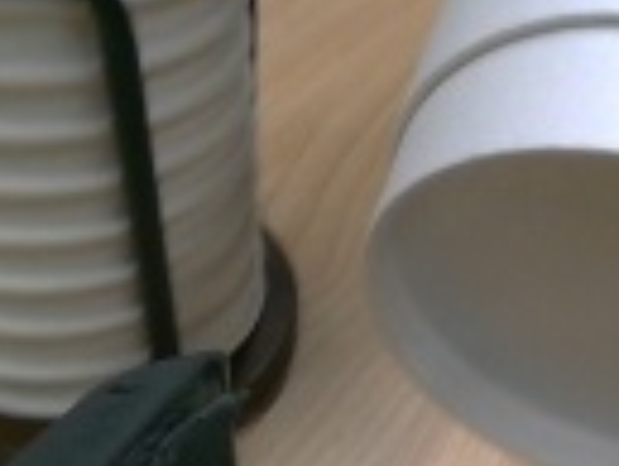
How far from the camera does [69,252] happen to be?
22.4 centimetres

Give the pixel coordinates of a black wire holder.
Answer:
(127, 88)

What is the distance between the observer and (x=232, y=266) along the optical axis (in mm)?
255

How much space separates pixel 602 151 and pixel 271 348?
186 millimetres

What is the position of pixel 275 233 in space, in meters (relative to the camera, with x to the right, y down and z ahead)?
(-0.009, 0.000, 0.326)

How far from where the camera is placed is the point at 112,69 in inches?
7.71

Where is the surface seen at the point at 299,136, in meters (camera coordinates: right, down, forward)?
(-0.002, -0.032, 0.365)

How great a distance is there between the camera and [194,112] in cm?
22.1

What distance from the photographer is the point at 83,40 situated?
197 mm

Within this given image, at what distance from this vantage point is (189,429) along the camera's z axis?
9.0 cm

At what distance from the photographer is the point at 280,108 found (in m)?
0.378

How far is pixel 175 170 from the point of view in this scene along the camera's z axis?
0.223 meters

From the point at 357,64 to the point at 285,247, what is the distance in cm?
10.9

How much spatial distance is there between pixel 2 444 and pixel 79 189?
7.0cm
